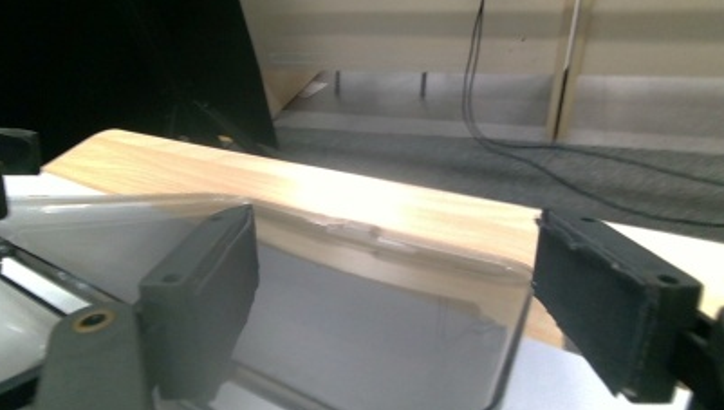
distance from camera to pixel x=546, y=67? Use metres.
1.161 m
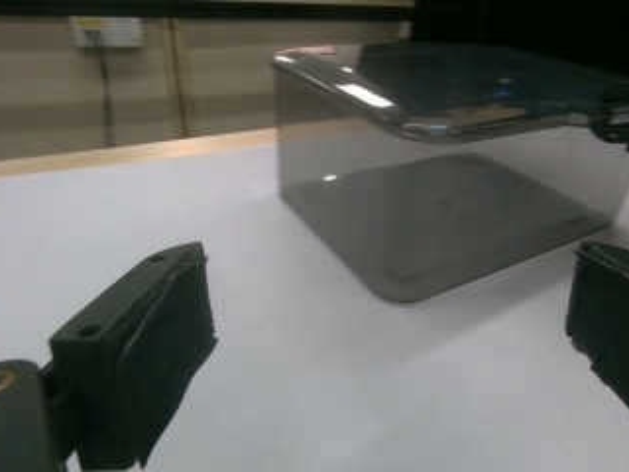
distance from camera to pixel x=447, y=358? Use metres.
0.203 m
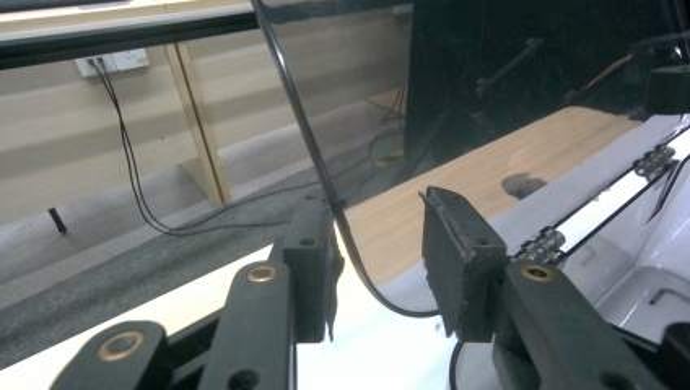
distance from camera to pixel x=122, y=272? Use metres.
1.174 m
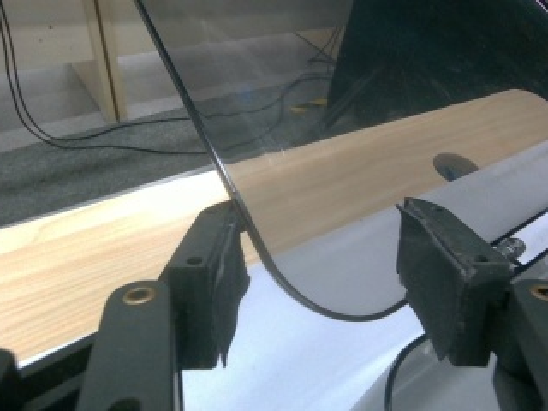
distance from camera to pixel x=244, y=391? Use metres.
0.167 m
